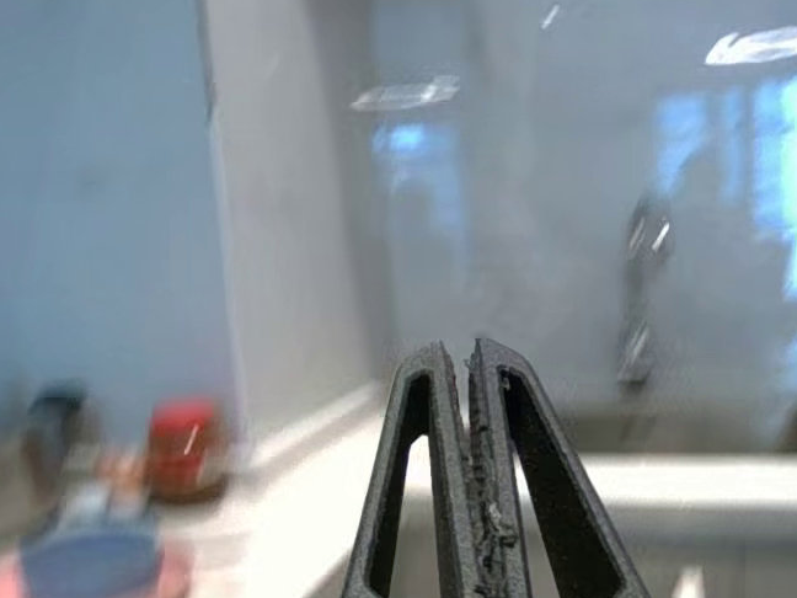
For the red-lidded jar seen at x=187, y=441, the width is 3.5 in.
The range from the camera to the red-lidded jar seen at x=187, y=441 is 35.9 in.
